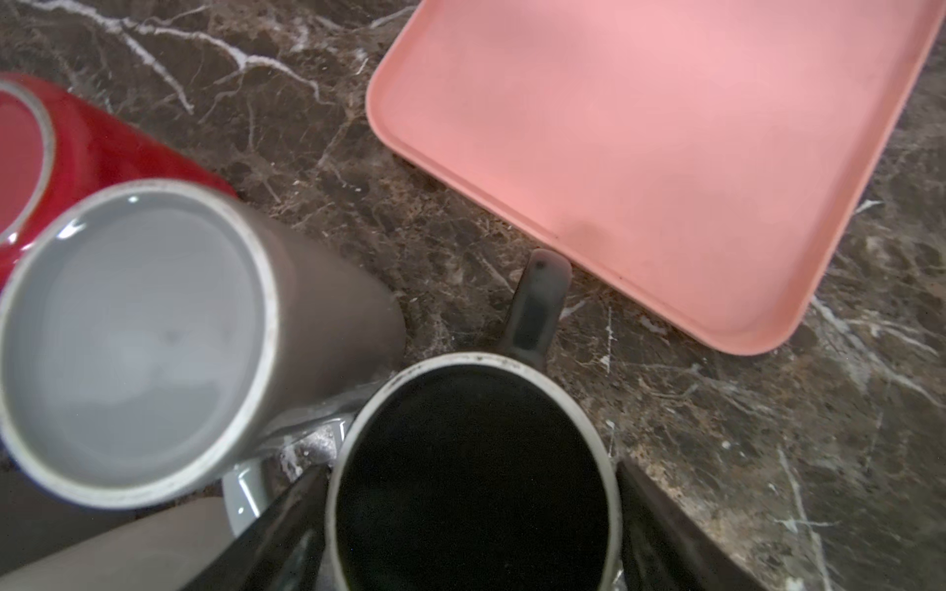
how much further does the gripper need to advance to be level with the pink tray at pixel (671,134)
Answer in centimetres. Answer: around 15.4cm
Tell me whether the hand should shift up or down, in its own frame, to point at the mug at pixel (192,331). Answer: up
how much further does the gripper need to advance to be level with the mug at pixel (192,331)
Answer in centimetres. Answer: around 0.8cm
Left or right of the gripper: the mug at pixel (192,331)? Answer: left
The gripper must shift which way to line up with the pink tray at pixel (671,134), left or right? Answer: right
